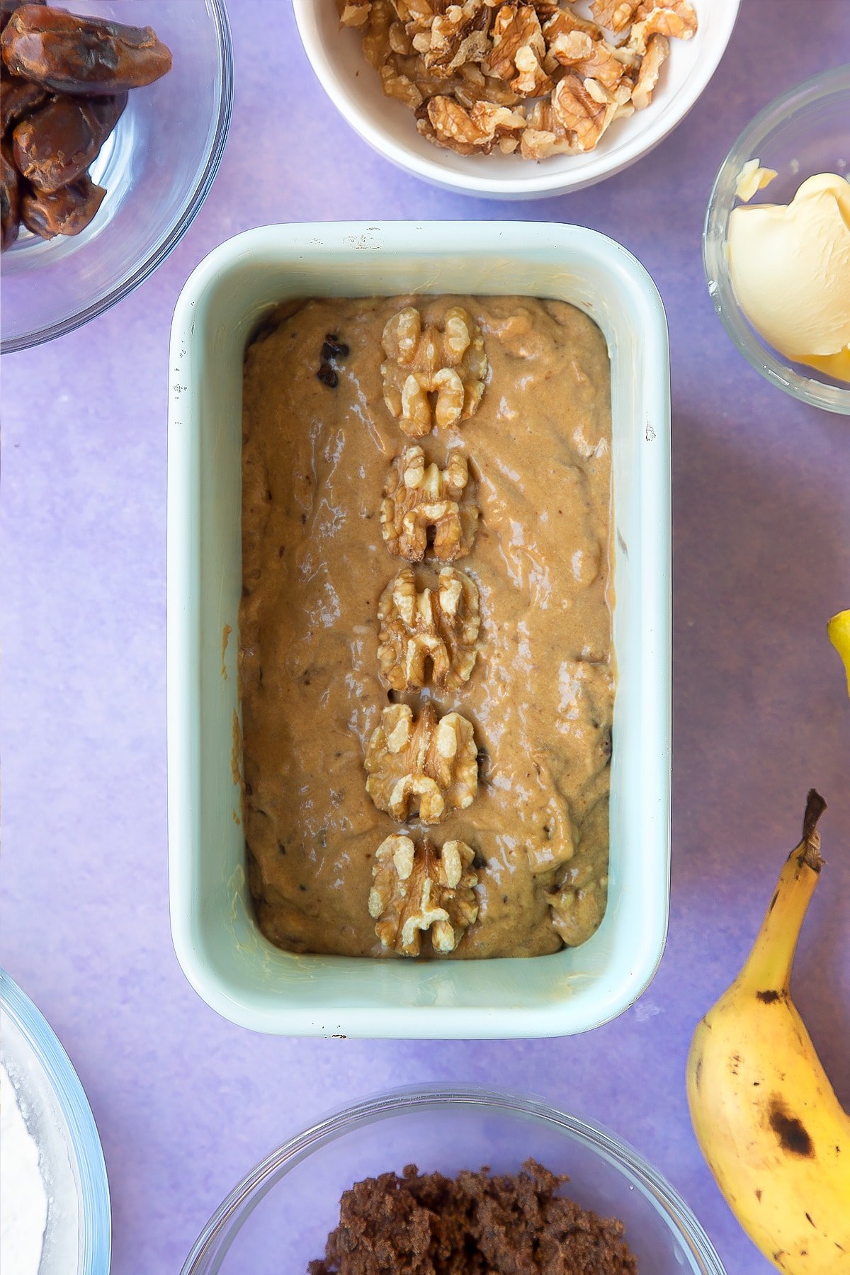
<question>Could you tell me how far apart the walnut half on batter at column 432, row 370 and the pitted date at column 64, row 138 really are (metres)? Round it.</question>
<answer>approx. 0.12 metres</answer>
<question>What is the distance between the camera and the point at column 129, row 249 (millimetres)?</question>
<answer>approx. 481 millimetres</answer>
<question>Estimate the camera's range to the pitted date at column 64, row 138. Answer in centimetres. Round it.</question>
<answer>approx. 44 centimetres</answer>
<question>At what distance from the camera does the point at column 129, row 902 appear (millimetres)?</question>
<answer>approx. 504 millimetres</answer>
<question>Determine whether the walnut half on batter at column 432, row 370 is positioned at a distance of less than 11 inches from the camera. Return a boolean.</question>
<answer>false</answer>
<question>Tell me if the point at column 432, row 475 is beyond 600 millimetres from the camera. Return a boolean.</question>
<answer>false</answer>
